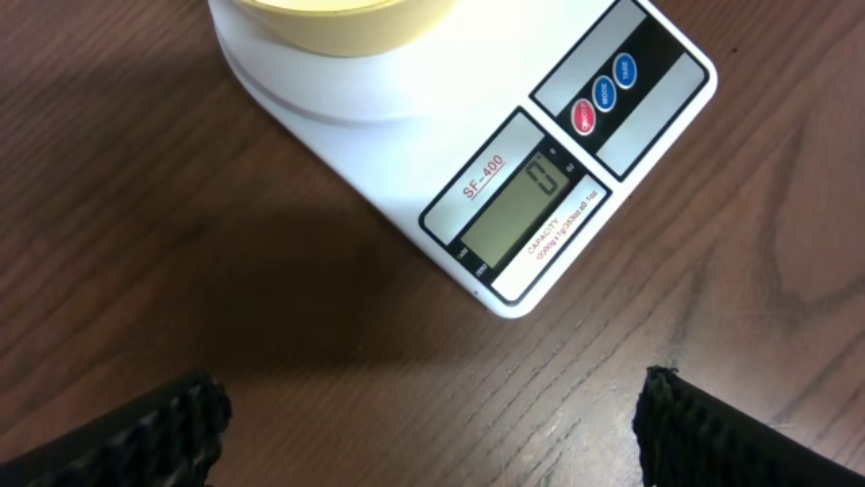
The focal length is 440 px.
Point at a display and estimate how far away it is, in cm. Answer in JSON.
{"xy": [533, 191], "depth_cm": 18.7}
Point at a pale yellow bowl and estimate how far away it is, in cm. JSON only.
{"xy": [338, 27], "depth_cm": 13.8}
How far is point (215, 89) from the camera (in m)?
0.214
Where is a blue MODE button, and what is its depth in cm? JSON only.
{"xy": [626, 65], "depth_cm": 19.4}
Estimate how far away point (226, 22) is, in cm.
17.8
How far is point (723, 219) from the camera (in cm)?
20.4
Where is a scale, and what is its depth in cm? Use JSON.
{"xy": [496, 129], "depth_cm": 18.8}
